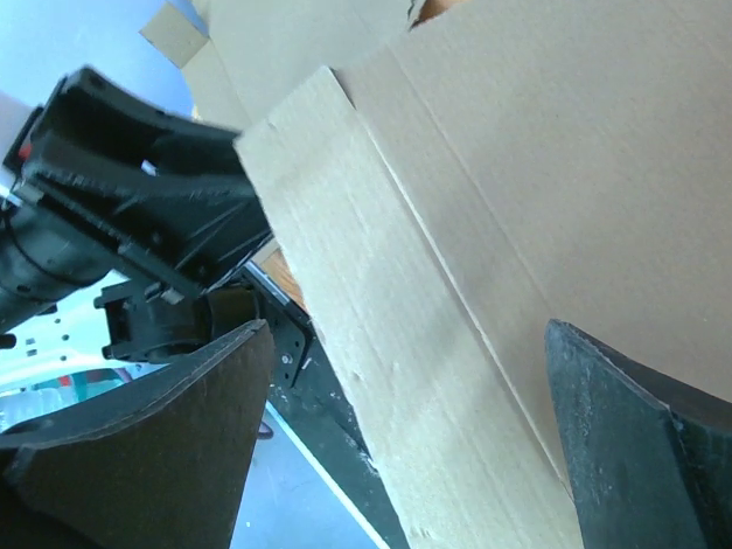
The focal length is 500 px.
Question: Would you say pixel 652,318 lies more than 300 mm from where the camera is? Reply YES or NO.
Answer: NO

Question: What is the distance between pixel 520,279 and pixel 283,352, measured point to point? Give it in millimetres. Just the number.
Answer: 399

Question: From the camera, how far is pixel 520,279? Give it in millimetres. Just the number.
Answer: 165

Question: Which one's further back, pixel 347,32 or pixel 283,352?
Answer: pixel 283,352

